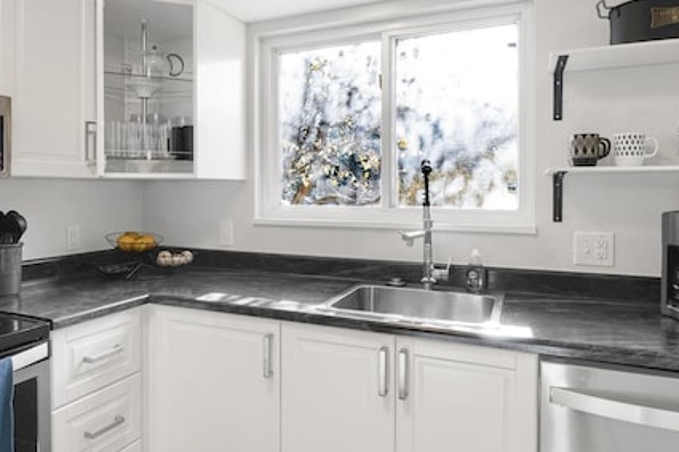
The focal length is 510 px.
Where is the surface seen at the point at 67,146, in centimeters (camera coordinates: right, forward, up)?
(-103, 184, 30)

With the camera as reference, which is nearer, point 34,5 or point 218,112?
point 34,5

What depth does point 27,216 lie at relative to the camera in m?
2.03

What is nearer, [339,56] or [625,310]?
[625,310]

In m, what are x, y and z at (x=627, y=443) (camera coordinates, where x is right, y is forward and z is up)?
(0.72, 1.38, -0.55)

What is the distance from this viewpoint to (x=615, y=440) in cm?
139

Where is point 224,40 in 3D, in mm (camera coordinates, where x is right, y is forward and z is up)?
(-542, 2313, 869)

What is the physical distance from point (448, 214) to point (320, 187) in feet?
2.07

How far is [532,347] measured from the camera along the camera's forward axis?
1.43 m

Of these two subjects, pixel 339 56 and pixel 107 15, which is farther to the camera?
pixel 339 56

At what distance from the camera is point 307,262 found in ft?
7.81

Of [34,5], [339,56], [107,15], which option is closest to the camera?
[34,5]

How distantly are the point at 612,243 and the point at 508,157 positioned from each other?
51cm

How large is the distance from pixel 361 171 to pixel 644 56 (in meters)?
1.15

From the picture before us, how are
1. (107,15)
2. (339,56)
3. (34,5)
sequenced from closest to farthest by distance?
(34,5) < (107,15) < (339,56)

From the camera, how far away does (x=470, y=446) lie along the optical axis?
152cm

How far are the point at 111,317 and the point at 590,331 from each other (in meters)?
1.52

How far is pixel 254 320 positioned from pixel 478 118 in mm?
1283

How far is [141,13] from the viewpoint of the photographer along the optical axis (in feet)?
6.94

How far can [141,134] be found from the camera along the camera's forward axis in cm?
209

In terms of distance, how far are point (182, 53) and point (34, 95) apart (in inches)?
27.6

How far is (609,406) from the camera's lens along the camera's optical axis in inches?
52.9

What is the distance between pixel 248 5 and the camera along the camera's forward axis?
7.43 feet
